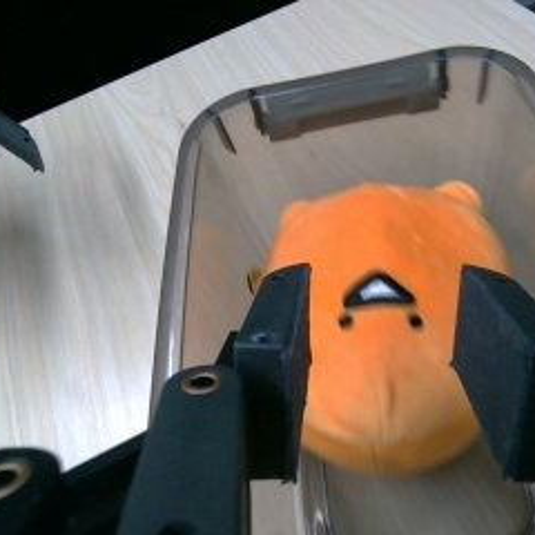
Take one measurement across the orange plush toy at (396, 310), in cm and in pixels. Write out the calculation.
Actual span ≈ 12.7 cm
Opposite edges: (369, 182), (430, 466)
Apparent span = √((430 − 369)² + (466 − 182)²) = 290 px
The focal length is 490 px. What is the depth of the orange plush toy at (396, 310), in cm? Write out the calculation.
Depth = focal length × actual span ÷ apparent span = 490 × 12.7 ÷ 290 = 21.5 cm
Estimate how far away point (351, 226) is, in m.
0.209
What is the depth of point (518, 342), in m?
0.075
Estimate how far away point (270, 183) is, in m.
0.273
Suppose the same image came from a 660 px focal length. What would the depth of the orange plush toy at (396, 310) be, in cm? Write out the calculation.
Depth = focal length × actual span ÷ apparent span = 660 × 12.7 ÷ 290 = 28.9 cm
